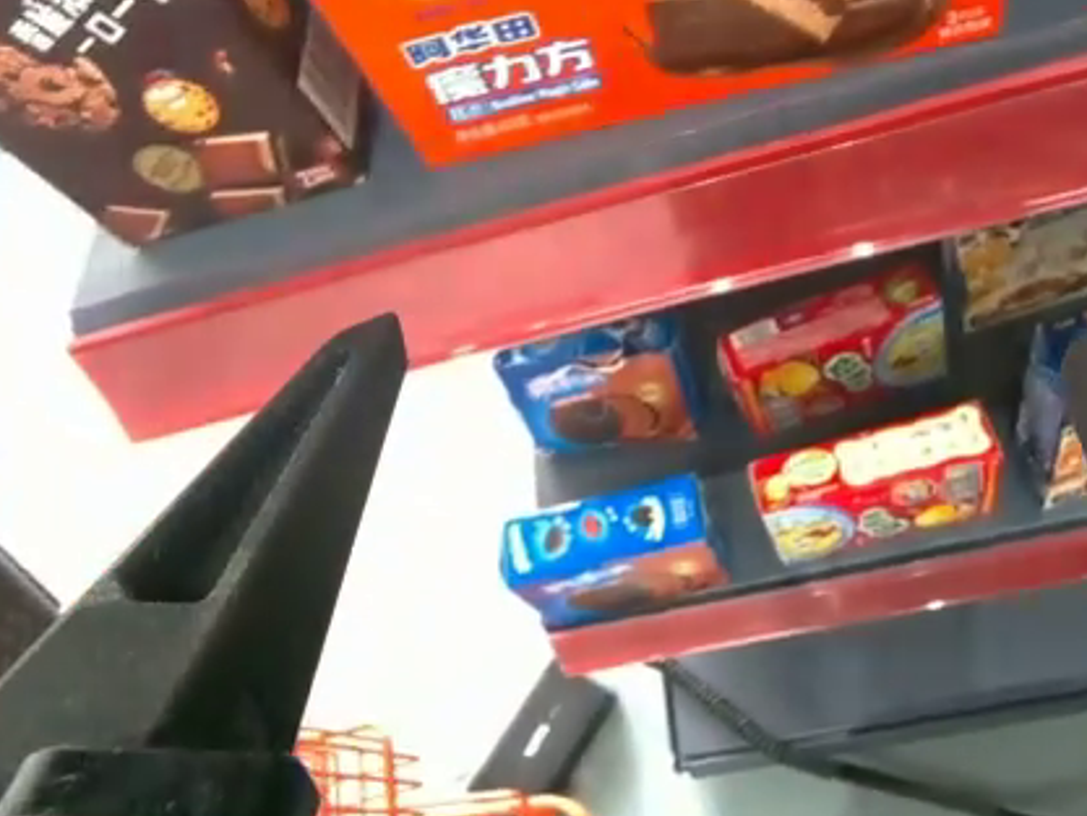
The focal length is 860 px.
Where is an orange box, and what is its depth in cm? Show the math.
Pixel: (535, 29)
Edges: (342, 43), (957, 43)
Size in pixels = 957 - 342 = 615 px
Physical size ≈ 15.1 cm
Distance = focal length · physical size / size in pixels = 860 · 15.1 / 615 = 21.1 cm
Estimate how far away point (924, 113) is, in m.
0.21
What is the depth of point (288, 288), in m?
0.23
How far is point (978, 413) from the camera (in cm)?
48.1
